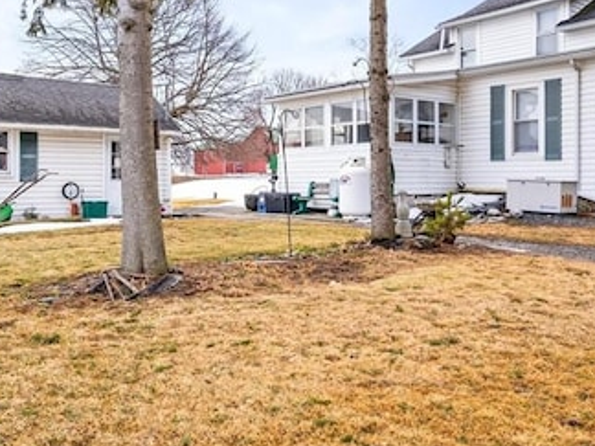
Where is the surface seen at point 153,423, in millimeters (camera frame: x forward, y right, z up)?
(2881, -644, -888)

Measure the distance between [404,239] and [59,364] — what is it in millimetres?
5776

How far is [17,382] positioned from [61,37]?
25.2 m

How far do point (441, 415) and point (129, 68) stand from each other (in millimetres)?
4275

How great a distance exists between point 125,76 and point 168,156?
1382 centimetres

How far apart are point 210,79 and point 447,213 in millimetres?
19786

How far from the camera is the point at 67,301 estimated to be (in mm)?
5389

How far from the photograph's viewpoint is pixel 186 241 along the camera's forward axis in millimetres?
10128

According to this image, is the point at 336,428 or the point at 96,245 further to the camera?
the point at 96,245

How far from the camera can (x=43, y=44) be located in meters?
25.9

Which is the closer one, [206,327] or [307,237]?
[206,327]

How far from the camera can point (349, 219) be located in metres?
14.0

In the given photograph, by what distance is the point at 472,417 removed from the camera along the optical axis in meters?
2.96

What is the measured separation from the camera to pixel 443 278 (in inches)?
250

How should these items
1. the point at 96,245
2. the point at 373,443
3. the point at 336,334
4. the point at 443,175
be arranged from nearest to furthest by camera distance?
1. the point at 373,443
2. the point at 336,334
3. the point at 96,245
4. the point at 443,175

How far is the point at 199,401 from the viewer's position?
314 cm

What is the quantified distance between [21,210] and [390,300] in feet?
44.7

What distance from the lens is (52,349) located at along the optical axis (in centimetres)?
402

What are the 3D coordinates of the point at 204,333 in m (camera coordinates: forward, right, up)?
(4.38, -0.64, -0.75)

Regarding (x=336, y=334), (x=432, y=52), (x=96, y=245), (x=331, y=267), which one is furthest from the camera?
(x=432, y=52)

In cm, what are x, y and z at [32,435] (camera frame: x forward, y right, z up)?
(275, -113, -90)

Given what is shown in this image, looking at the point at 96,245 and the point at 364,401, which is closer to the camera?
the point at 364,401

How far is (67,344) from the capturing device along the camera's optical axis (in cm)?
415
